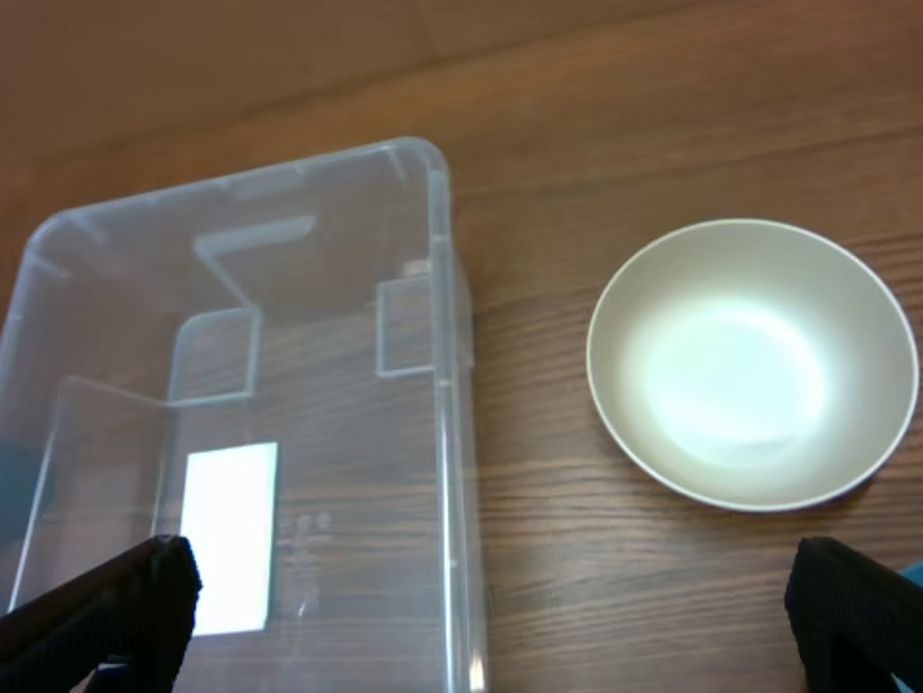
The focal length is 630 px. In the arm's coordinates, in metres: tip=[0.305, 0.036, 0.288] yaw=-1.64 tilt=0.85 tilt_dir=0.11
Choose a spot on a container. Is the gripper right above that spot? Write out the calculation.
Container: at (239, 318)
Where the gripper would land: (587, 598)
Error right in the picture ≈ -0.263 m
Error up in the picture ≈ 0.205 m
Picture right, in the arm's axes = (cos(yaw), sin(yaw)) = (cos(-1.64), sin(-1.64)) = (-0.069, -0.998)
Picture up, in the arm's axes = (-sin(yaw), cos(yaw)) = (0.998, -0.069)
Move = error right × picture right + error up × picture up = -0.263 × (-0.069, -0.998) + 0.205 × (0.998, -0.069) = (0.223, 0.248) m
New position = tip + move = (0.305, 0.036) + (0.223, 0.248) = (0.528, 0.284) m
Length of the move = √(0.223² + 0.248²) = 0.334 m
Lined up (within 0.02 m)? 0.334 ≥ 0.02, so no
